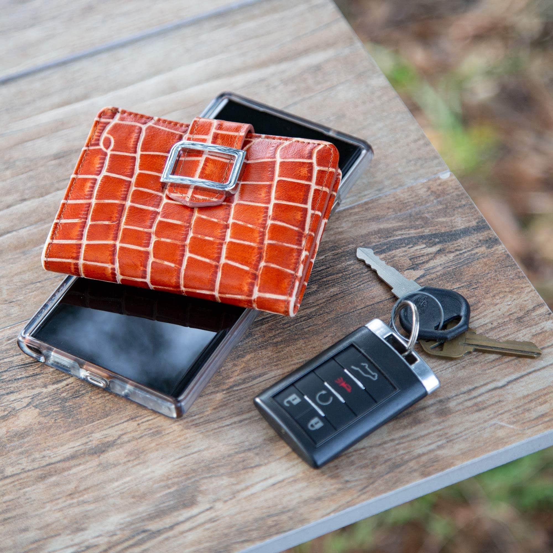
**The silver rectangular buckle at (203, 182) — depth, in centimeters? Roughly is fine.**
33 cm

**Tell me the distance from the camera to the smartphone in clear case at (163, 321). Report lengths in centimeters. Roughly is fine.**
34 cm

**Which is nearer to us in this shot, the black car key fob at (346, 392) or pixel (10, 236)?**
The black car key fob at (346, 392)

